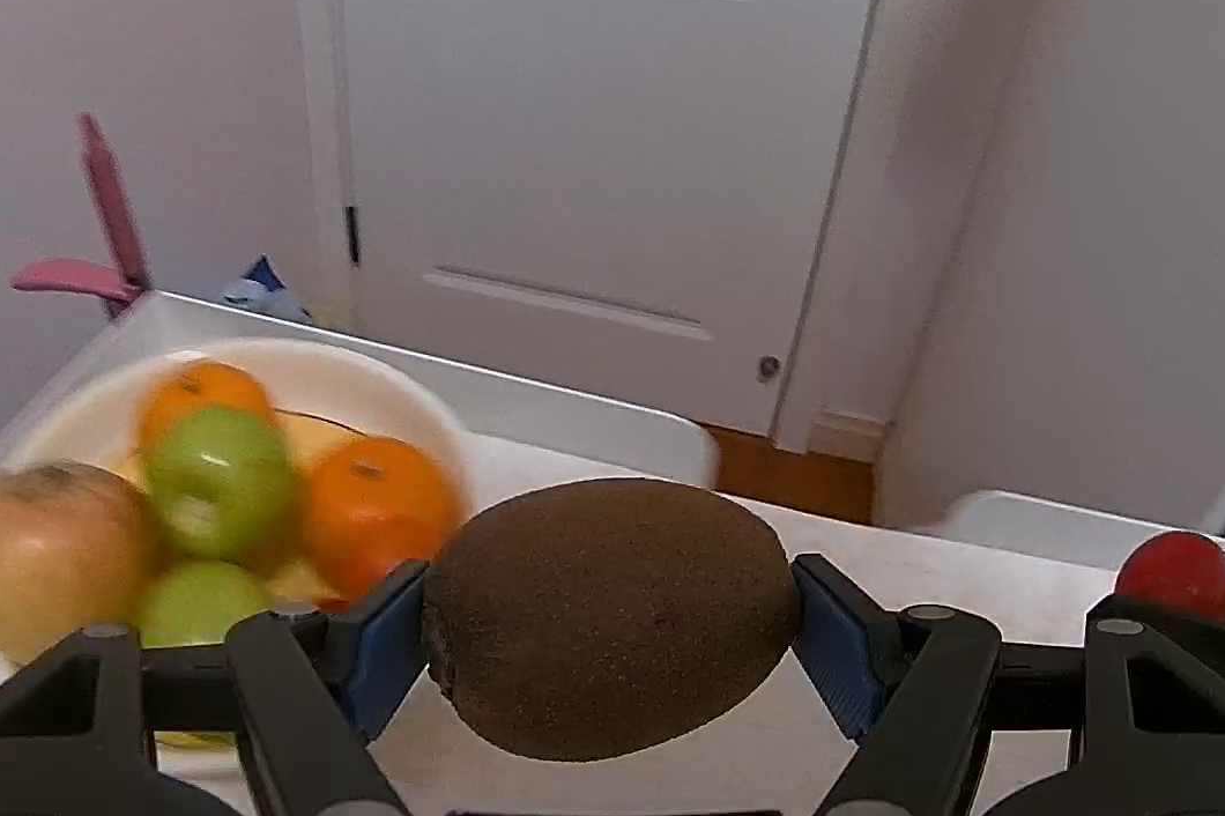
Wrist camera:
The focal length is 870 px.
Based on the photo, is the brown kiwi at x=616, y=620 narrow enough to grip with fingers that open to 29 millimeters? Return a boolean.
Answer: false
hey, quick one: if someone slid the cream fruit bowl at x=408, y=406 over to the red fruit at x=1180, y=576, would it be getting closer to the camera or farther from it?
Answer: closer
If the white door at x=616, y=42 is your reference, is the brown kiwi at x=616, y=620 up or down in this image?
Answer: down
